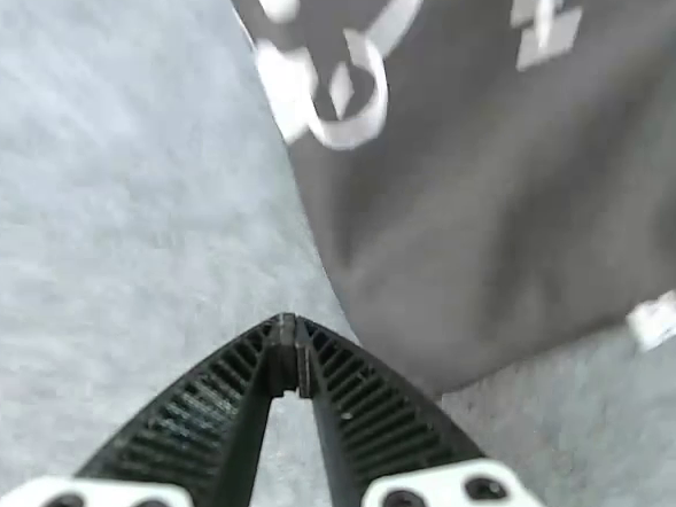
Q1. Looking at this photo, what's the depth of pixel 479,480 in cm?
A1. about 7.8 cm

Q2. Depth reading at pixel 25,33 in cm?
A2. about 16.9 cm

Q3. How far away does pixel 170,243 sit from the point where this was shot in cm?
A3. about 18.2 cm

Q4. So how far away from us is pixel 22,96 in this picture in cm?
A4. about 17.1 cm

